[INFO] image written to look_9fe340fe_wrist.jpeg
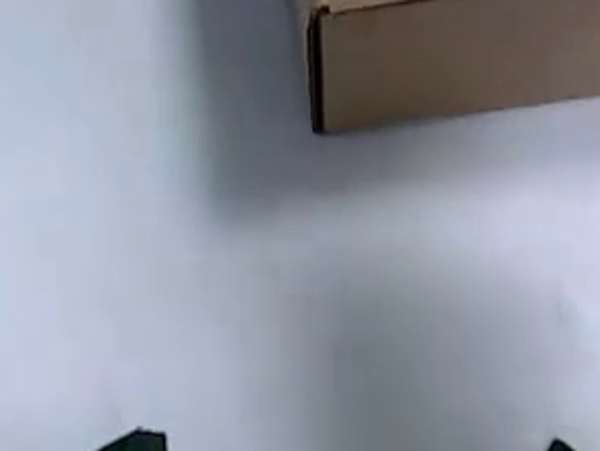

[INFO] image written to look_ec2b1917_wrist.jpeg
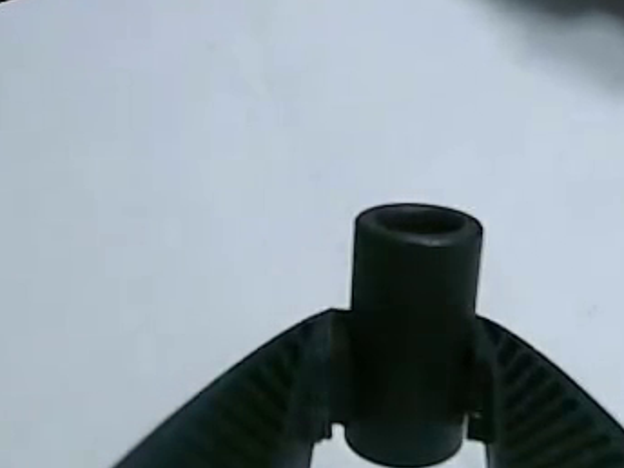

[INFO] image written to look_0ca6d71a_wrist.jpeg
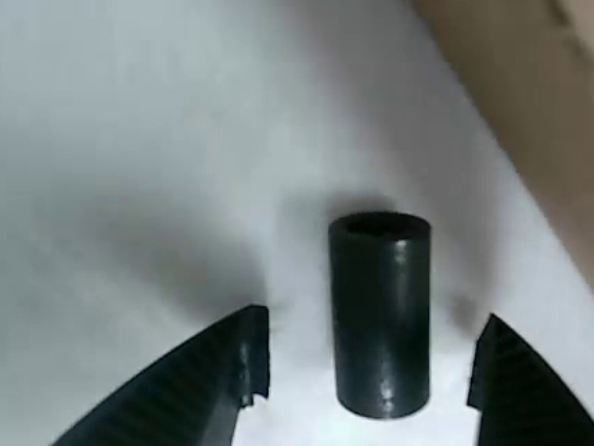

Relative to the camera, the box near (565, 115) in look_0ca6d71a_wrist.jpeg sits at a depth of 3.2 inches.
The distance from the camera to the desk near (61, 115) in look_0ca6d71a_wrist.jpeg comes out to 4.4 inches.
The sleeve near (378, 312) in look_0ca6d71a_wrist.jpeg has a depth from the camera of 4.4 inches.
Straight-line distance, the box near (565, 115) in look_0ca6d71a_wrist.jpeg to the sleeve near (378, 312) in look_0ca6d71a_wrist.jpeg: 1.8 inches.
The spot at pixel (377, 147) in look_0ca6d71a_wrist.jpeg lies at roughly 4.6 inches from the camera.
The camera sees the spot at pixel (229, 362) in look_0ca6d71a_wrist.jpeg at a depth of 4.3 inches.
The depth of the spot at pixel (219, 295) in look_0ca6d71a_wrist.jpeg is 4.9 inches.
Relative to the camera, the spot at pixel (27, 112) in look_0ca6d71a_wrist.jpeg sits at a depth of 4.4 inches.
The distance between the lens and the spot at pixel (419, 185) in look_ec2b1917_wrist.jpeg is 10.7 inches.
